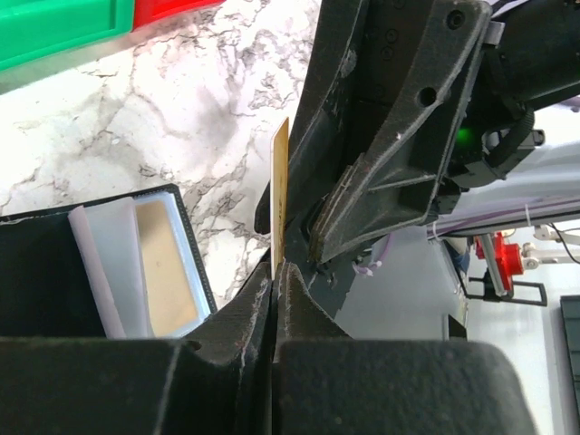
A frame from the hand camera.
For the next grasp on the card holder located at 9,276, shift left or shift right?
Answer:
Left
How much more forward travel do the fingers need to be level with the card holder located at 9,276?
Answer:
0.020 m
